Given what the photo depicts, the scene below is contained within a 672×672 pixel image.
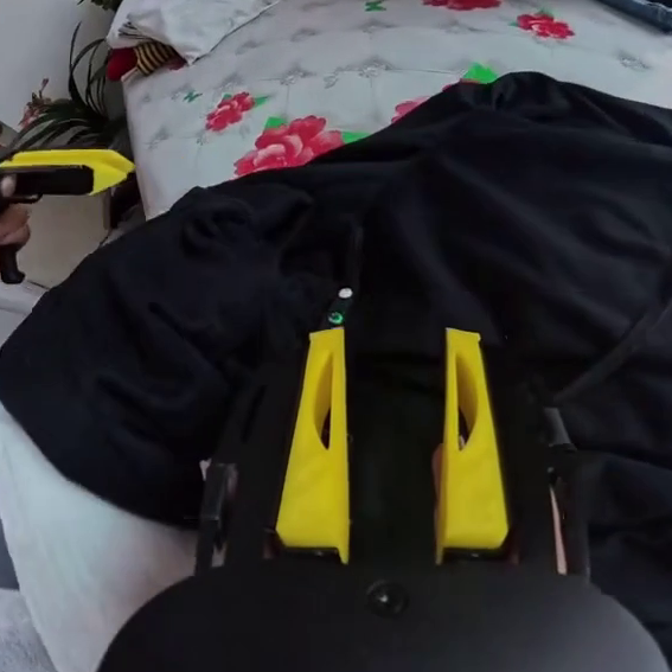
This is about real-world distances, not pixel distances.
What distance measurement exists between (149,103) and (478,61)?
1.684ft

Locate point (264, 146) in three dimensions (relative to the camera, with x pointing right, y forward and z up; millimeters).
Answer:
(-77, 307, 192)

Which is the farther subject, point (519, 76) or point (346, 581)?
point (519, 76)

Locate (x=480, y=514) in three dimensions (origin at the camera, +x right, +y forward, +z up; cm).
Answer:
(2.9, 5.8, -3.7)

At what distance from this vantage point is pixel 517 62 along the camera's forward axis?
0.780ft

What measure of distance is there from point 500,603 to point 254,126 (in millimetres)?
412

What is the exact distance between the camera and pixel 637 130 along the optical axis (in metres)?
0.165

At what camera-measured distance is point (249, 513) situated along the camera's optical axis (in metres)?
0.065

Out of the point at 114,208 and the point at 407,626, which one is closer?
the point at 407,626

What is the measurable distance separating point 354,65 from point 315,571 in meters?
0.427

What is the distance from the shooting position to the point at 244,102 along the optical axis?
13.53 inches

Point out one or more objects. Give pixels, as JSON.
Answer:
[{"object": "black hoodie", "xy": [563, 235]}]

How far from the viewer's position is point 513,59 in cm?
24.0

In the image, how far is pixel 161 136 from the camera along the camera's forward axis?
38.6 centimetres

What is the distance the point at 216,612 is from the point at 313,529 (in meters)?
0.025

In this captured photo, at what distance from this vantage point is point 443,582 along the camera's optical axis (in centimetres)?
4.3

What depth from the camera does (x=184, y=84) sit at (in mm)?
419

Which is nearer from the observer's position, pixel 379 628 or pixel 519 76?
pixel 379 628
